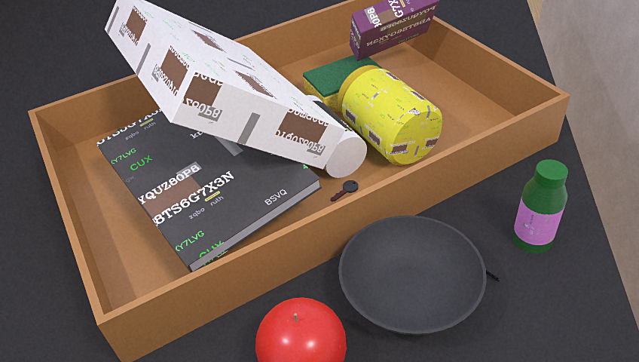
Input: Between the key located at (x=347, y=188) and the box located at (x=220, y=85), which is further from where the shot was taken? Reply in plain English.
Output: Of the box located at (x=220, y=85) and the key located at (x=347, y=188), the camera is farther from the key.
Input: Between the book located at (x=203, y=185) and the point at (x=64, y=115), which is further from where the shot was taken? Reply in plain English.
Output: Of the point at (x=64, y=115) and the book located at (x=203, y=185), the camera is farther from the point at (x=64, y=115).
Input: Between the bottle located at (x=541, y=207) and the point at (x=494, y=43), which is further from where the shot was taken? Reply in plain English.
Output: Of the point at (x=494, y=43) and the bottle located at (x=541, y=207), the camera is farther from the point at (x=494, y=43).
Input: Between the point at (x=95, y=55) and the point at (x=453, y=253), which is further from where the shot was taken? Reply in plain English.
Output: Of the point at (x=453, y=253) and the point at (x=95, y=55), the camera is farther from the point at (x=95, y=55).
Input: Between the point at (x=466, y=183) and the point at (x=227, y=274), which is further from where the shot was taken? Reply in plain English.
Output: Of the point at (x=227, y=274) and the point at (x=466, y=183), the camera is farther from the point at (x=466, y=183).
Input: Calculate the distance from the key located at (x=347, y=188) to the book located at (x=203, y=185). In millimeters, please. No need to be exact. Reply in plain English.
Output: In the real scene, the key located at (x=347, y=188) and the book located at (x=203, y=185) are separated by 181 millimeters, point to point.
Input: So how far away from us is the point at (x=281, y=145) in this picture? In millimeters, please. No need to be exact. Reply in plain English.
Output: In this image, the depth of the point at (x=281, y=145) is roughly 598 millimeters.
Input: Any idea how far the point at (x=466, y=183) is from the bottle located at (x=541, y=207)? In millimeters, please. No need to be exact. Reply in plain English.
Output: Taking depth into account, the point at (x=466, y=183) and the bottle located at (x=541, y=207) are 132 millimeters apart.
